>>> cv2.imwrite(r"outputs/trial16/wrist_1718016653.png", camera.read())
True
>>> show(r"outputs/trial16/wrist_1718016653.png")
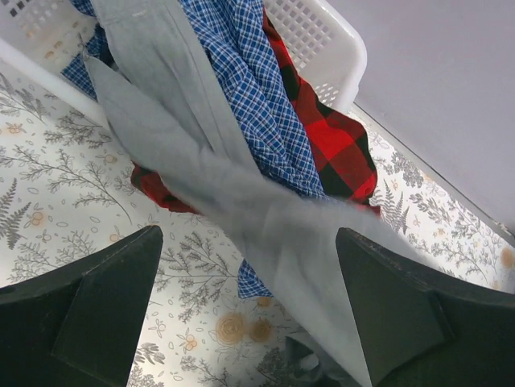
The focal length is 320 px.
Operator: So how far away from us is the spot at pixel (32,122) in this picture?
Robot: The spot at pixel (32,122) has a depth from the camera of 332 millimetres.
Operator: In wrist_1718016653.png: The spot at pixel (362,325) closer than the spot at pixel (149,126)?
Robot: Yes
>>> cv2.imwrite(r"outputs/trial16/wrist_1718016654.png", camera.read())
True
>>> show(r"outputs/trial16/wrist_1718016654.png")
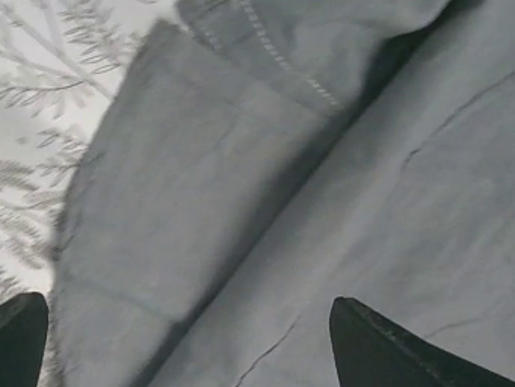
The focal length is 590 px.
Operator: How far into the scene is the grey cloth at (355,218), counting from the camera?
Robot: Relative to the camera, the grey cloth at (355,218) sits at a depth of 269 millimetres.
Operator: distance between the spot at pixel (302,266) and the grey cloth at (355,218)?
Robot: In the real scene, the spot at pixel (302,266) and the grey cloth at (355,218) are separated by 33 millimetres, point to point.
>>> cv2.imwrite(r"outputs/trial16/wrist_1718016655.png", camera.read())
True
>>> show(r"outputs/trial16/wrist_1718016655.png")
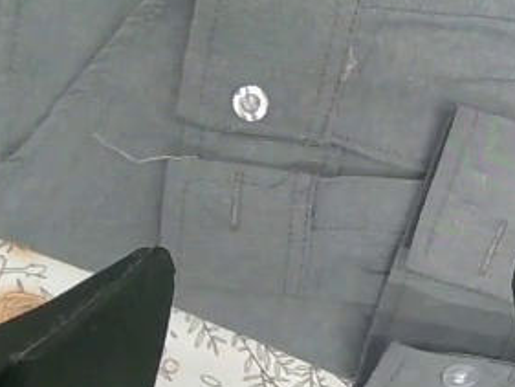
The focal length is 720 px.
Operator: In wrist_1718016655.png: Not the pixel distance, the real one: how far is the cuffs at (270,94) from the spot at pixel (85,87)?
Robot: The 3D distance between the cuffs at (270,94) and the spot at pixel (85,87) comes to 62 millimetres.
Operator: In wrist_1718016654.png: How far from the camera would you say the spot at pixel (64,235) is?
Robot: The spot at pixel (64,235) sits 226 millimetres from the camera.
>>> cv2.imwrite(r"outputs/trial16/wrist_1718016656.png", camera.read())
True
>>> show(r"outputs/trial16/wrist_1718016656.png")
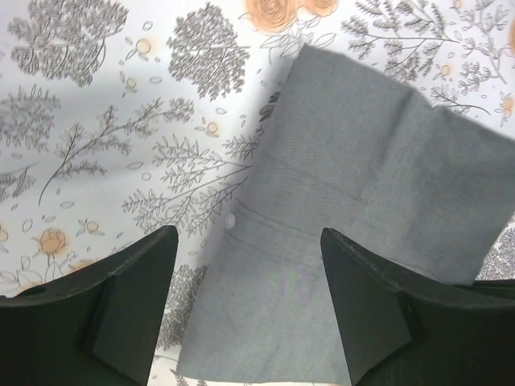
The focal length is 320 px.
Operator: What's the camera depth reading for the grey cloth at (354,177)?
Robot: From where the picture was taken, the grey cloth at (354,177) is about 264 millimetres away.
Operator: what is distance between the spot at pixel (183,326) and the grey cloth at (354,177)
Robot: The Euclidean distance from the spot at pixel (183,326) to the grey cloth at (354,177) measures 200 millimetres.
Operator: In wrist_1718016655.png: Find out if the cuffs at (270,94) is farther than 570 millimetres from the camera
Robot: No
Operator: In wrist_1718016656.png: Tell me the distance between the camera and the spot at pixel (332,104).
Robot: The range from the camera to the spot at pixel (332,104) is 241 millimetres.
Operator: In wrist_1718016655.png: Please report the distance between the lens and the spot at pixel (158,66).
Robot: From the lens, the spot at pixel (158,66) is about 236 millimetres away.
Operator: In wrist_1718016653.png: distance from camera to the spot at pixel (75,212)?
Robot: The z-distance from the camera to the spot at pixel (75,212) is 340 millimetres.
